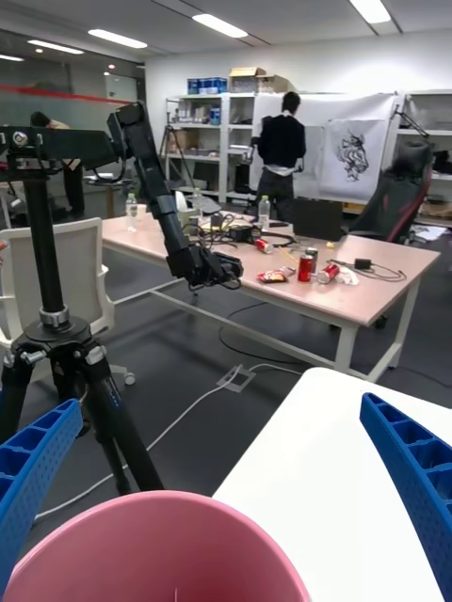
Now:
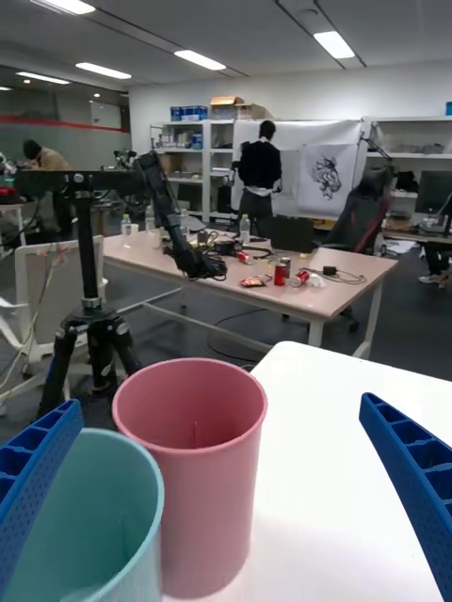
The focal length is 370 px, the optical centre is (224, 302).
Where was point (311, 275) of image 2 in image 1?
[341, 269]
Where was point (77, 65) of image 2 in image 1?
[90, 32]
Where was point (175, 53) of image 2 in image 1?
[193, 17]
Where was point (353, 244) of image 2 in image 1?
[385, 231]
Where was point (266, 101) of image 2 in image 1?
[290, 72]
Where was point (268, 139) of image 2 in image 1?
[292, 113]
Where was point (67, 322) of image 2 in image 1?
[18, 345]
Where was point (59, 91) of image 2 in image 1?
[73, 62]
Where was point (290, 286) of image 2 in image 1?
[316, 282]
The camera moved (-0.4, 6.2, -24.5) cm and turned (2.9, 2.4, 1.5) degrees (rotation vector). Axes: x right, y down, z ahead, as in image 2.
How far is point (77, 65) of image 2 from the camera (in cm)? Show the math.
In image 1: (90, 32)
Lens distortion: small
Without the rotation = (90, 32) rotated by (-2.9, -2.4, -1.5) degrees = (70, 59)
Shift in x = 70 − 77 = -7 px, too small to triangulate
Estimated depth ≈ 631.7 cm
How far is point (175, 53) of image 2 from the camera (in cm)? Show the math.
In image 1: (193, 17)
Lens distortion: too large to triangulate
Estimated depth ≈ 558.1 cm
